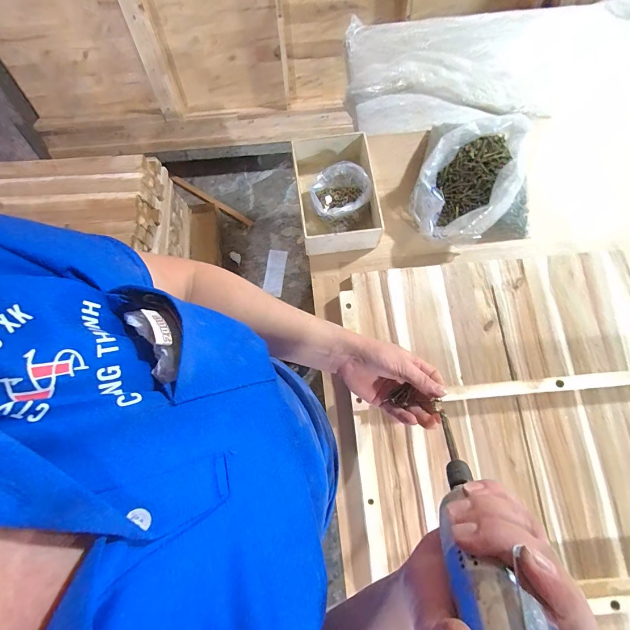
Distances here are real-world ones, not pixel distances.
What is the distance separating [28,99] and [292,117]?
93.2cm

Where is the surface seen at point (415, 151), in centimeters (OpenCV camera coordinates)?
(19.8, -32.3, 65.4)

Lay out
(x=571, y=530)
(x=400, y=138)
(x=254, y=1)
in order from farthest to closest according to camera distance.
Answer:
(x=254, y=1)
(x=400, y=138)
(x=571, y=530)

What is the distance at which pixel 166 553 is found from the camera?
0.537ft

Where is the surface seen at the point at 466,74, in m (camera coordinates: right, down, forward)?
(0.351, -0.557, 0.769)

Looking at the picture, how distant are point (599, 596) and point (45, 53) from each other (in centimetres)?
191.5

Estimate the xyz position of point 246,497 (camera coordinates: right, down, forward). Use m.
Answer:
(-0.043, 0.114, 0.208)

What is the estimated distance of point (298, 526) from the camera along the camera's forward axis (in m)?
0.232

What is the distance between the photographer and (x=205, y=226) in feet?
4.545

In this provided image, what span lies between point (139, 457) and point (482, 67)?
1.012 metres

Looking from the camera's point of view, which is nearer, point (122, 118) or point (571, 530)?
point (571, 530)

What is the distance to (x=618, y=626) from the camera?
44.9 centimetres

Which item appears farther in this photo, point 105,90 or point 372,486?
point 105,90

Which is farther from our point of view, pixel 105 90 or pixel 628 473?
pixel 105 90

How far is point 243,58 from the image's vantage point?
1.201m

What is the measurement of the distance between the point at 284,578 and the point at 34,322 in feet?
0.667

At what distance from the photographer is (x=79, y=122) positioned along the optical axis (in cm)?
126.3

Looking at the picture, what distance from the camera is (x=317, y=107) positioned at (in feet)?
4.371

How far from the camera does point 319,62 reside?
4.113ft

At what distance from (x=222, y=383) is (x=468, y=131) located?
568mm

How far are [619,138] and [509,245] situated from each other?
358 mm

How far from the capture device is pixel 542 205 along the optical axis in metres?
0.614

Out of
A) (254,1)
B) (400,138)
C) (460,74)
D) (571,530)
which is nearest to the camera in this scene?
(571,530)
